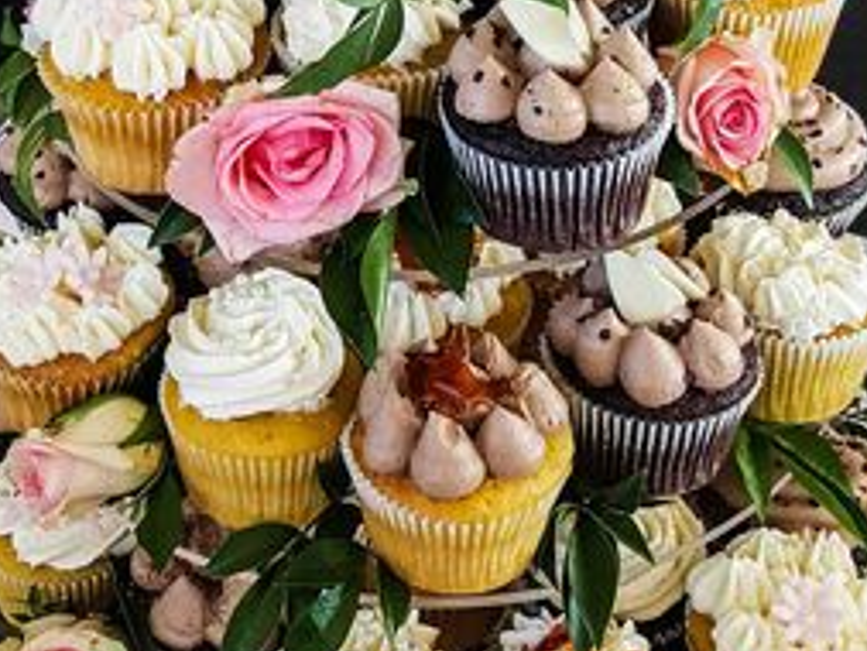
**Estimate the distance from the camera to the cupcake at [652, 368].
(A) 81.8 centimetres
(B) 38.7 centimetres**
A

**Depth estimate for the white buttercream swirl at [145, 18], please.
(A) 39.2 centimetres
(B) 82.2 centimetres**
B

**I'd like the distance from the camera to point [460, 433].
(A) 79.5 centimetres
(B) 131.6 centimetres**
A

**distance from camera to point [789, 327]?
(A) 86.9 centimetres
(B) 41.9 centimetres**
A

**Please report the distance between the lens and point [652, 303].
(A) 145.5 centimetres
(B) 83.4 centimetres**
B

